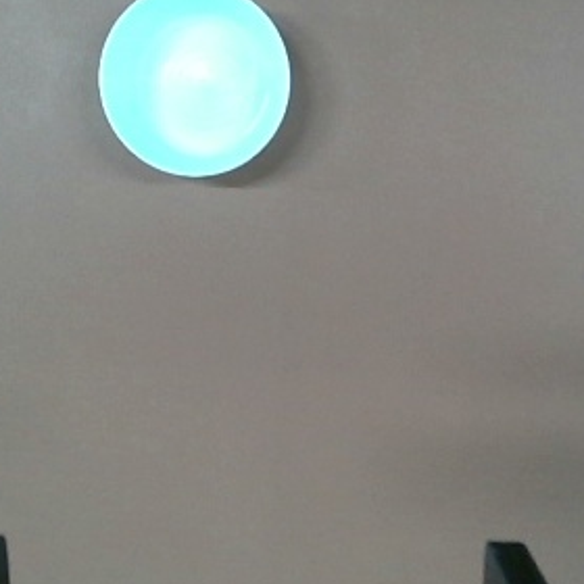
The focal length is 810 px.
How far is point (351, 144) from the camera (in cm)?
55.0
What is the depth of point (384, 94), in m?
0.546
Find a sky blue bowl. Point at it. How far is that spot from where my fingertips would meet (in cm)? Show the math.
Where the fingertips would meet: at (254, 559), depth ≈ 16.4 cm
Sky blue bowl: at (192, 65), depth ≈ 53.8 cm
Forward = object depth - fingertip depth = 53.8 - 16.4 = 37.4 cm
Right of the fingertips ≈ -6.6 cm
Down from the fingertips ≈ -19.3 cm
Total distance = √(forward² + right² + down²) = √(37.4² + (-6.6)² + (-19.3)²) = 42.6 cm
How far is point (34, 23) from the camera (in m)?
0.549
